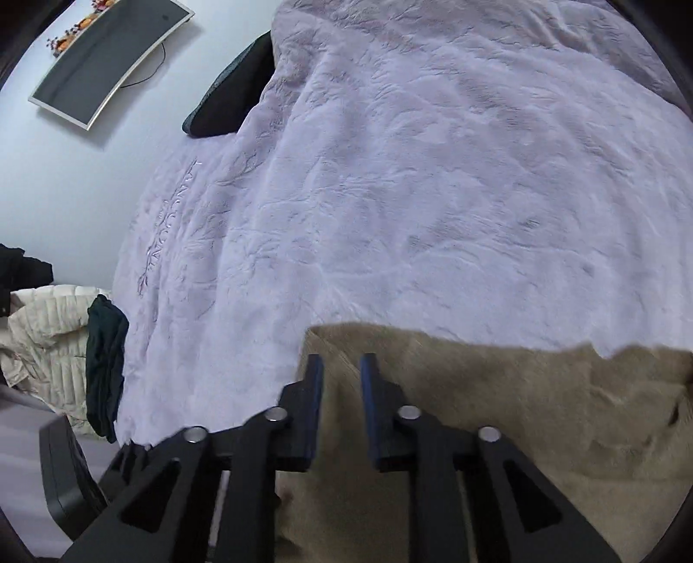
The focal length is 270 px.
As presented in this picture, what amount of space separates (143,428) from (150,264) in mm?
257

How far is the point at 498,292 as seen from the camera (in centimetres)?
12.6

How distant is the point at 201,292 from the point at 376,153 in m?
0.21

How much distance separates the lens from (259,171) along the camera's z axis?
242 millimetres

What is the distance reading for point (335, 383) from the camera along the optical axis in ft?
0.49

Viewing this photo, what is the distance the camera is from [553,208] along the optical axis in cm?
11.5

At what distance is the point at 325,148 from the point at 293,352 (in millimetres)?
167

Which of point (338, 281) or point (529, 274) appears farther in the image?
point (338, 281)

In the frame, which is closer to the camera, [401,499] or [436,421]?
[436,421]

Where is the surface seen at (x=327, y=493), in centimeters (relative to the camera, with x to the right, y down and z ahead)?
(-0.8, 12.2, 12.9)

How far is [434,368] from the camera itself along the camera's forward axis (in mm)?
125

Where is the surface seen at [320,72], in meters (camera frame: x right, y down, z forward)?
(-0.022, -0.240, 0.208)

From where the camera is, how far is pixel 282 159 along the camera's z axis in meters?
0.22

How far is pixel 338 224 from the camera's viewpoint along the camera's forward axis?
0.18 m

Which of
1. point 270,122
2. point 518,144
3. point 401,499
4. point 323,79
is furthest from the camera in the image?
point 270,122

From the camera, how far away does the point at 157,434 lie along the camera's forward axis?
0.814 feet

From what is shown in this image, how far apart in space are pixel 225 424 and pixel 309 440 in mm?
175
